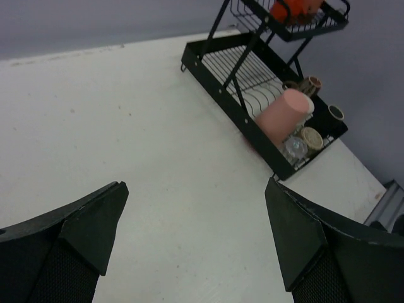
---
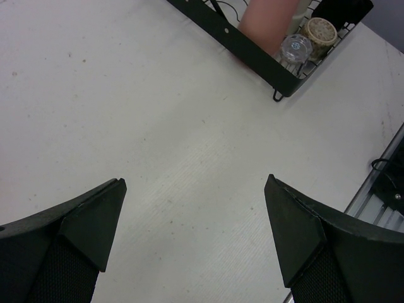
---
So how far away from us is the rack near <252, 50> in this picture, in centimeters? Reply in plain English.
From where the picture was taken, the rack near <252, 50> is about 40.4 cm away.
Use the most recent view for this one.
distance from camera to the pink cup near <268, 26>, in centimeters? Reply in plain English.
The pink cup near <268, 26> has a depth from the camera of 37.3 cm.
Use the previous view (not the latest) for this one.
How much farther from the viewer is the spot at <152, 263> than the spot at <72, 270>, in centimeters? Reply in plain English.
The depth offset of the spot at <152, 263> relative to the spot at <72, 270> is 29.3 cm.
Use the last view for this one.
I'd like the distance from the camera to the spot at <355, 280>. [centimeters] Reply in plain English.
The range from the camera to the spot at <355, 280> is 6.7 cm.
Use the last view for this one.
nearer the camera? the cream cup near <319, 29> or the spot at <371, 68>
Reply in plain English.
Comparing the cream cup near <319, 29> and the spot at <371, 68>, the smaller distance from the camera belongs to the cream cup near <319, 29>.
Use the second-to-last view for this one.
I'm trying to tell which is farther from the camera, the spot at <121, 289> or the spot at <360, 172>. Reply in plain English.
Checking the spot at <121, 289> against the spot at <360, 172>, the farther from the camera turns out to be the spot at <360, 172>.
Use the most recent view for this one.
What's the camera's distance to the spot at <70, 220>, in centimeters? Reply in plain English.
From the lens, the spot at <70, 220> is about 9.1 cm away.
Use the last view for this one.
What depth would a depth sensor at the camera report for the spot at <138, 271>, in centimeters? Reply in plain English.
The distance from the camera to the spot at <138, 271> is 32.4 cm.
